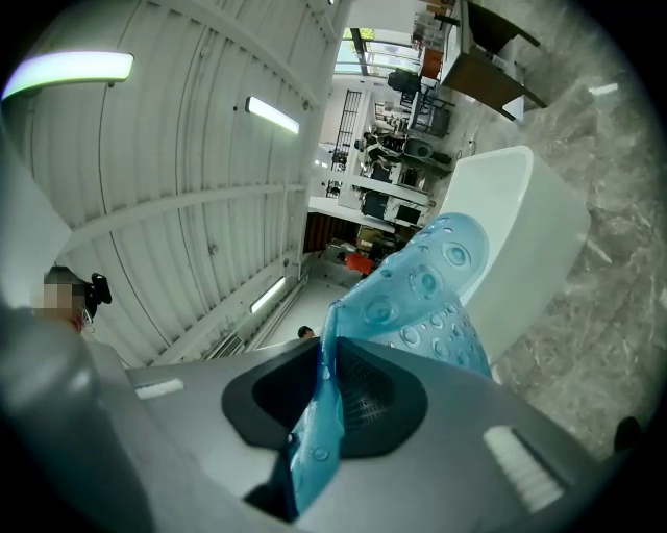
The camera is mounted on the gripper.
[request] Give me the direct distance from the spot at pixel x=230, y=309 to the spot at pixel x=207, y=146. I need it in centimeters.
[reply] Roughly 232.1cm.
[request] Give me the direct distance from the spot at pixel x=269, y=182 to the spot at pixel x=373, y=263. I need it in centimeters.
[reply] Roughly 254.3cm.
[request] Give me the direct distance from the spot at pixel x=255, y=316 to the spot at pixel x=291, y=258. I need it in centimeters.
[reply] Roughly 181.2cm.
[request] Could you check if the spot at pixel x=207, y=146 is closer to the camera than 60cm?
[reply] No.
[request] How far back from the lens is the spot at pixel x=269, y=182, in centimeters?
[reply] Roughly 254.7cm.
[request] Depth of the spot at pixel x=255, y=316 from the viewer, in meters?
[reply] Roughly 3.516m.
